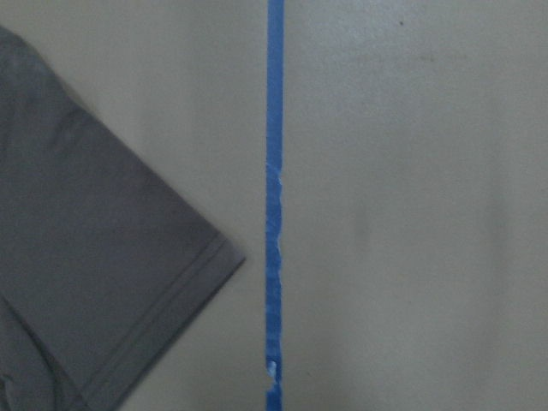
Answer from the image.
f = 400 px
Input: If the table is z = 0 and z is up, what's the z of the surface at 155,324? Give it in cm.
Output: 0.0
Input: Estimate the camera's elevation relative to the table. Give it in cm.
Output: 24.3
